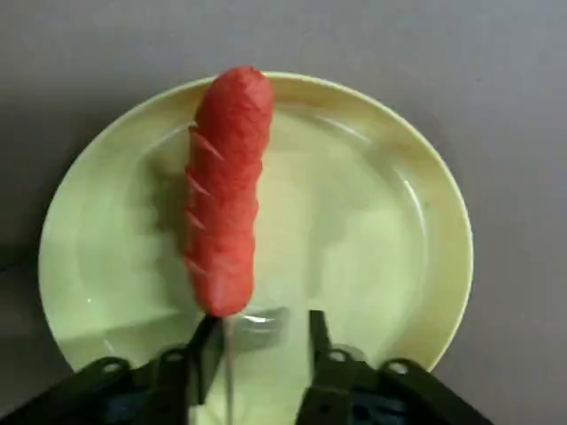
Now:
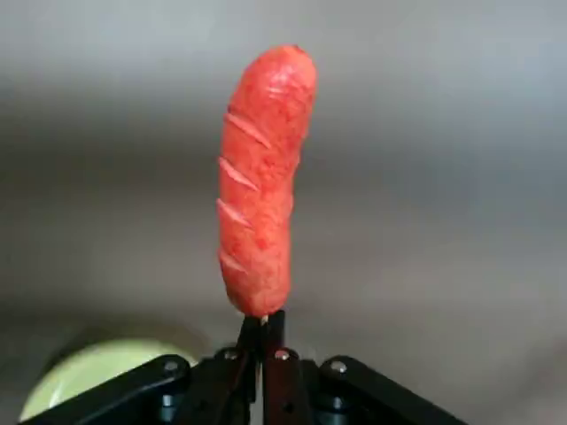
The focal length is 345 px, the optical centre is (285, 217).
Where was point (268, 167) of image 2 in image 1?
moved
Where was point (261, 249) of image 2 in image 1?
moved
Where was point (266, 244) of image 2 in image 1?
moved
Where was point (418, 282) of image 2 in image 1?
out of view
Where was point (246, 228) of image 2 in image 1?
moved
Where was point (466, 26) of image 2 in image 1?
out of view
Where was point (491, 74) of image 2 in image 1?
out of view
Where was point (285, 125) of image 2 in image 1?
moved
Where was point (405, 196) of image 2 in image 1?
out of view
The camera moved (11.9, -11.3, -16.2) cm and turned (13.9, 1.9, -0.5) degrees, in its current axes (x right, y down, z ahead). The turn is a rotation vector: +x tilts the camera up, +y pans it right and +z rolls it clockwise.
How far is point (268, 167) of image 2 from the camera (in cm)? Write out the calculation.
Same point in image 1: it moved, so can't triangulate
Depth by eye ≈ 10.1 cm
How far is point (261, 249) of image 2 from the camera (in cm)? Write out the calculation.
Same point in image 1: it moved, so can't triangulate
Depth by eye ≈ 10.7 cm
